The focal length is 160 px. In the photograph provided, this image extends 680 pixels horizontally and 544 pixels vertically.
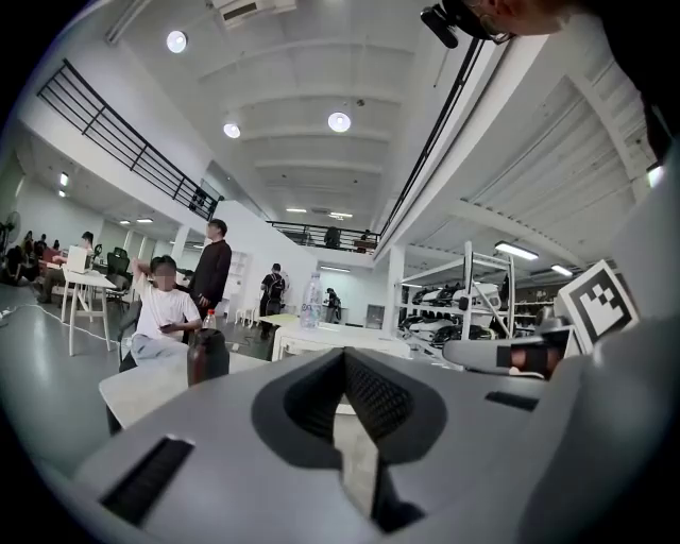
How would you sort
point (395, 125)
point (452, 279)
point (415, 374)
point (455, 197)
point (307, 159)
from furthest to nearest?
point (307, 159)
point (395, 125)
point (452, 279)
point (455, 197)
point (415, 374)

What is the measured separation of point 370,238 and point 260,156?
196.36 inches

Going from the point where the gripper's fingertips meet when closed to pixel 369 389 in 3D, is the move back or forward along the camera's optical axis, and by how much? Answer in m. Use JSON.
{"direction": "back", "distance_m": 0.034}

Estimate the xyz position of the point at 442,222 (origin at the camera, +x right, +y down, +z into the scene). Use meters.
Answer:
(1.770, -0.811, 2.425)

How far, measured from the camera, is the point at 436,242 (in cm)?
328.9

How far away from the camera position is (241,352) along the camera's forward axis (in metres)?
2.061

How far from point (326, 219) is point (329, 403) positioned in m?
7.009

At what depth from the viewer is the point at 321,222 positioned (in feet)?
21.815

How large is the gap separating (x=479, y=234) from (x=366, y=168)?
13.045 ft

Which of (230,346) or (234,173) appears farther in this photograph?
(234,173)

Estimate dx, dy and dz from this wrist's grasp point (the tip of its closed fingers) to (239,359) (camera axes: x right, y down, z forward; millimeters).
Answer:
(-489, 380, 519)

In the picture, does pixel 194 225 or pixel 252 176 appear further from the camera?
pixel 252 176

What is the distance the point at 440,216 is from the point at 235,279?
15.088 ft

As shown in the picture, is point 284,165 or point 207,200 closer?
point 207,200

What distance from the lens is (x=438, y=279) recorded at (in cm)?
217.4

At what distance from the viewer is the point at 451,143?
113.0cm

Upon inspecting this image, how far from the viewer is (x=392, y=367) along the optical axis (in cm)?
7.5

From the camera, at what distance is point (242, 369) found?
0.559 metres

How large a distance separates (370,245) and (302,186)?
362.0 cm

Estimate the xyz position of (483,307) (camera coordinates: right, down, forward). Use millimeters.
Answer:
(1203, 321, 1048)

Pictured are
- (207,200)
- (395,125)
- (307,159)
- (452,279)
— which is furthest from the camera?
(307,159)

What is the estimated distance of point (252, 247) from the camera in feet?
12.605

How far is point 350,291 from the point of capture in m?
5.627

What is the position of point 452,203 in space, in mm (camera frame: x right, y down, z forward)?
(1375, -811, 1642)

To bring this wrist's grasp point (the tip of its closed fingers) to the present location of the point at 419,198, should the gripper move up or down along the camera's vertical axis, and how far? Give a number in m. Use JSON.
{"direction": "up", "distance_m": 1.062}

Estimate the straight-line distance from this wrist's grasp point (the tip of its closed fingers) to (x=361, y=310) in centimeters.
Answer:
566.9

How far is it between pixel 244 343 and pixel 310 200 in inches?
226.56
